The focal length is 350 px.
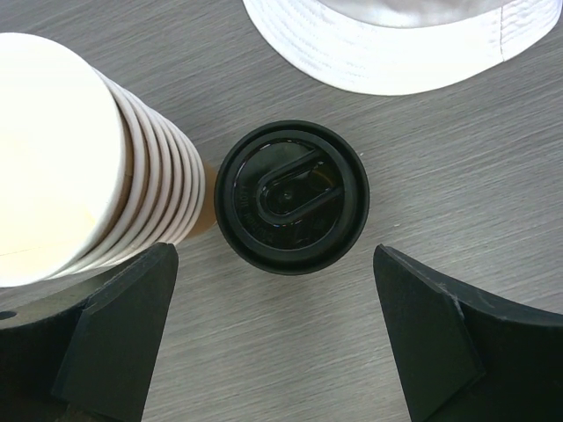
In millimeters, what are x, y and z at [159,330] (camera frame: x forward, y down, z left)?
(129, 44, 46)

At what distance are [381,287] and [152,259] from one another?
90 millimetres

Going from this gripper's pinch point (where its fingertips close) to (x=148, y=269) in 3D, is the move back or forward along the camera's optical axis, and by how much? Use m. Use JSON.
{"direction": "back", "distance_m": 0.032}

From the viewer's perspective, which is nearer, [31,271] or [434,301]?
[434,301]

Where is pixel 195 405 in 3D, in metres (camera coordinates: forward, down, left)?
(0.290, 0.163, 0.073)

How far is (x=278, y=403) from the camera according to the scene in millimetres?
281

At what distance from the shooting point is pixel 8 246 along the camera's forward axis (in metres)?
0.119

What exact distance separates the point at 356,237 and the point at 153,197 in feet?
0.349

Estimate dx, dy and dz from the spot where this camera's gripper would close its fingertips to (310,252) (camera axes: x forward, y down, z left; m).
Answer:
(0.036, 0.003, -0.019)

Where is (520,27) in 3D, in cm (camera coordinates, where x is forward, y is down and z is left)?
(25.6, -13.9, -17.8)

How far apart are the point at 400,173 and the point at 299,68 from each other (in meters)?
0.123

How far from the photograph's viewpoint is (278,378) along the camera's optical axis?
0.282 metres

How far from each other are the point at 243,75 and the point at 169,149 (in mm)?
163

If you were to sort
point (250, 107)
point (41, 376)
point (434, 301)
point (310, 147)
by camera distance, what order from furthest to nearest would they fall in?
point (250, 107), point (310, 147), point (434, 301), point (41, 376)

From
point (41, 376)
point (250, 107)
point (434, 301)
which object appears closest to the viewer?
point (41, 376)

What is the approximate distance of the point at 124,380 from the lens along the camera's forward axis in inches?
3.93

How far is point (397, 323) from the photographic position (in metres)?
0.122

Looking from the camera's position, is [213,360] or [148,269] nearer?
[148,269]

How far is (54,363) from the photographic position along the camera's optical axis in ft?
0.226

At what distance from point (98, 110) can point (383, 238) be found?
223mm

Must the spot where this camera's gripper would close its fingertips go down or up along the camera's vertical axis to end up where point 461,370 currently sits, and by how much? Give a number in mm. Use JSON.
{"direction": "down", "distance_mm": 19}

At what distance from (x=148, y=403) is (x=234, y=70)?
29.9 centimetres

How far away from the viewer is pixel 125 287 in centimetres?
10.0

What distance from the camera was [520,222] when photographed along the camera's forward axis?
0.870ft

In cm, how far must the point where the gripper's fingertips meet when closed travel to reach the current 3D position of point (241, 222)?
4.6

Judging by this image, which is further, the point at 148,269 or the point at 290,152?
the point at 290,152

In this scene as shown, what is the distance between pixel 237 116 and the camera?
0.300 m
